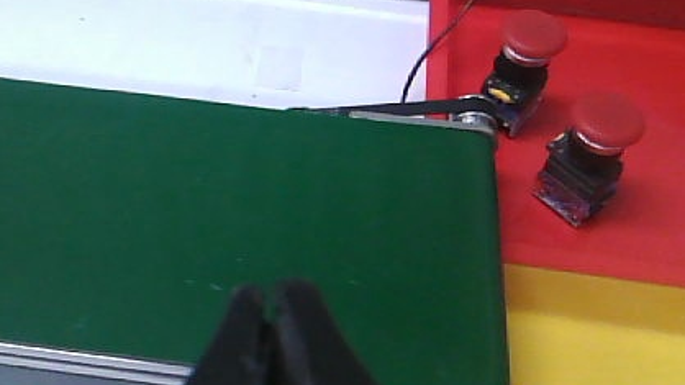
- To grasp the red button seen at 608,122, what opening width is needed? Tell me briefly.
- 0.036 m or so.
